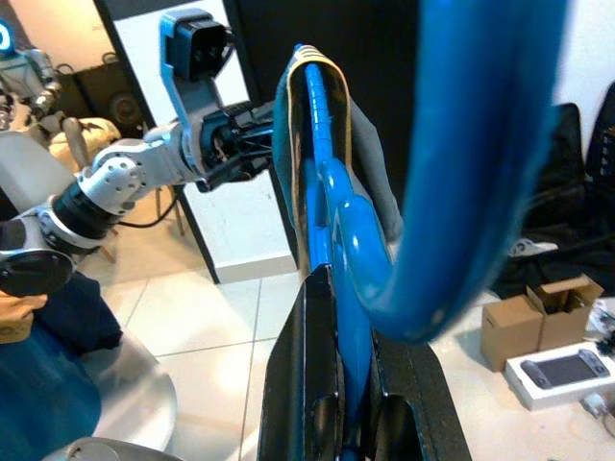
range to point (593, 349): 0.945m
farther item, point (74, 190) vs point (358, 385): point (74, 190)
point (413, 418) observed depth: 0.061m
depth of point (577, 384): 0.892m
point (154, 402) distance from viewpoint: 0.694m
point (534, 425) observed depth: 0.889m
